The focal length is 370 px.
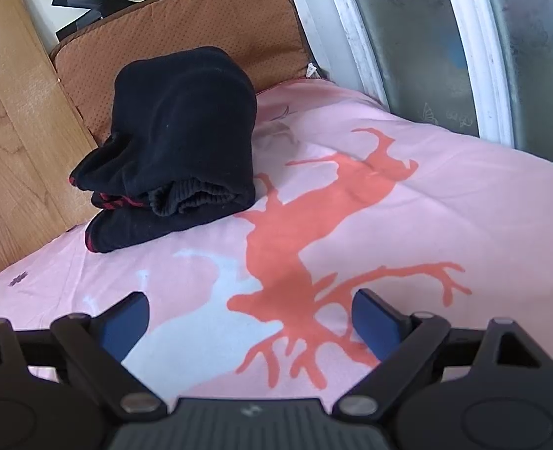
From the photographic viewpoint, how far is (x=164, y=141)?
263 millimetres

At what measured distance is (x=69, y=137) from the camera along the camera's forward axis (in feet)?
1.52

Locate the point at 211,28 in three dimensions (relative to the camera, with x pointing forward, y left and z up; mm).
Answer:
(462, 89, 276)

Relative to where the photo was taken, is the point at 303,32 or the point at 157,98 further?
the point at 303,32

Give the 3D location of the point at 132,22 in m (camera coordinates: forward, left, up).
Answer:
(0.429, 0.198, 0.281)

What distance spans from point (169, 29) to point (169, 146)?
0.30m

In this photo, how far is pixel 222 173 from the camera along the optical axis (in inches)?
9.92

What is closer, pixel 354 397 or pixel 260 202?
pixel 354 397

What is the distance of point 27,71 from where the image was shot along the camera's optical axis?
411mm

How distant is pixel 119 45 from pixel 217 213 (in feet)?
1.13

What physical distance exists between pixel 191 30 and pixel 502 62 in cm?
39.9

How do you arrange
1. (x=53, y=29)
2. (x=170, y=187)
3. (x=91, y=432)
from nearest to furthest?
(x=91, y=432), (x=170, y=187), (x=53, y=29)

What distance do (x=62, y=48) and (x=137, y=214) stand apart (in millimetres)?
337

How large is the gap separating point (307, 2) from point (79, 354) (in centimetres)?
48.5

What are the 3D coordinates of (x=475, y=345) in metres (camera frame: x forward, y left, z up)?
(0.079, -0.050, -0.030)

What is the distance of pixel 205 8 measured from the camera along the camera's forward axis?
17.67 inches

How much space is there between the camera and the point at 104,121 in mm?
472

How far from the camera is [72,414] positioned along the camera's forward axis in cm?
4.9

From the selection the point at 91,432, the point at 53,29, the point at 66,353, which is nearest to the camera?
the point at 91,432

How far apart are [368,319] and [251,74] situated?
18.32 inches

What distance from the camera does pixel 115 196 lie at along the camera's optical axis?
28.5 cm

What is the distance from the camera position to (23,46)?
1.296 feet

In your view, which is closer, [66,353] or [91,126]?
[66,353]
